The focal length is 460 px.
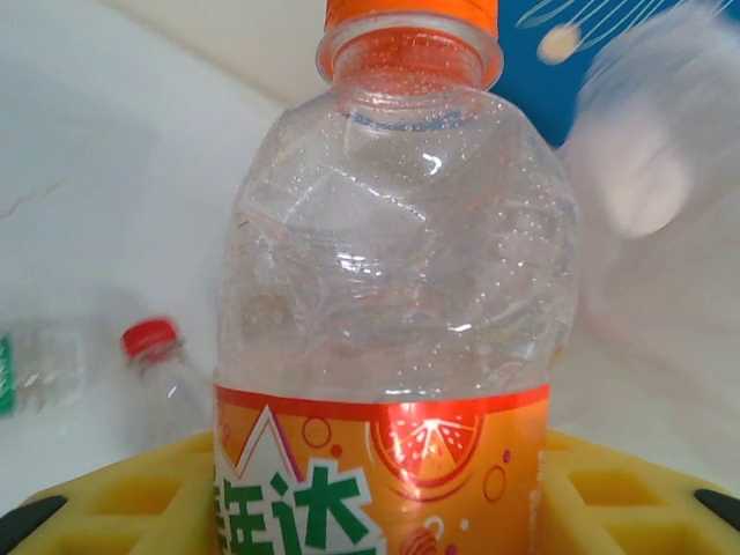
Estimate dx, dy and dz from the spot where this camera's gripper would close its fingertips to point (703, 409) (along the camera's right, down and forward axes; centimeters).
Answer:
(10.4, 0.7, 4.9)

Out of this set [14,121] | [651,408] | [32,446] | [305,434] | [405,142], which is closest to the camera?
[305,434]

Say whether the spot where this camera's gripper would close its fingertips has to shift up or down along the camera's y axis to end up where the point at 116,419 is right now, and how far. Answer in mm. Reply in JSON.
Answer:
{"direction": "down", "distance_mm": 48}

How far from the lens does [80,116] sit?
0.352 m

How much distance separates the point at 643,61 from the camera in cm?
18.2

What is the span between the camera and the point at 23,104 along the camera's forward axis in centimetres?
33.0

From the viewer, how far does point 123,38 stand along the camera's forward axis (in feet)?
1.374

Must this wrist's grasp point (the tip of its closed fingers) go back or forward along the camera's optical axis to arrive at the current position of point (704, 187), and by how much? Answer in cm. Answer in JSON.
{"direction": "forward", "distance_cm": 4.8}

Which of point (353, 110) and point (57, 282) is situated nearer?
point (353, 110)

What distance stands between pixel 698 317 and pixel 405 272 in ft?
0.397

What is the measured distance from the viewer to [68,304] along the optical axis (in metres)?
0.278

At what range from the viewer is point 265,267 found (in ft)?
0.228

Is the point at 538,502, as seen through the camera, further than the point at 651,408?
No

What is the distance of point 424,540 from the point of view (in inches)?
1.99

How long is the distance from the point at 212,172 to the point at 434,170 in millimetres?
359

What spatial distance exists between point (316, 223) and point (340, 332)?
0.068 ft

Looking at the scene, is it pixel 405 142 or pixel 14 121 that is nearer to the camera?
pixel 405 142

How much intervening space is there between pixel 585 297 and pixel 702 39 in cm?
10.6

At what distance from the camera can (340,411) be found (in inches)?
2.02

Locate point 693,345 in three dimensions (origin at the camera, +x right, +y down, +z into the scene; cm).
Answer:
(10.1, 2.1, 14.1)

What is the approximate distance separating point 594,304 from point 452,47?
0.116 meters

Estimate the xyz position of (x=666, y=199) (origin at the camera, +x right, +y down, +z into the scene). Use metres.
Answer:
(0.099, -0.026, 0.151)

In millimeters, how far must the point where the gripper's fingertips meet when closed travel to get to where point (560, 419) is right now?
123

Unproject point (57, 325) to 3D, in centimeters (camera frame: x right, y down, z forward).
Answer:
(-18.7, 2.9, 26.9)

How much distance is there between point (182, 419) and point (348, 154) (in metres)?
0.254

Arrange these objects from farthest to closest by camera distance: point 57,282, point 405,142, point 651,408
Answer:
point 57,282 → point 651,408 → point 405,142

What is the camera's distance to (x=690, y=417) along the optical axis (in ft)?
0.483
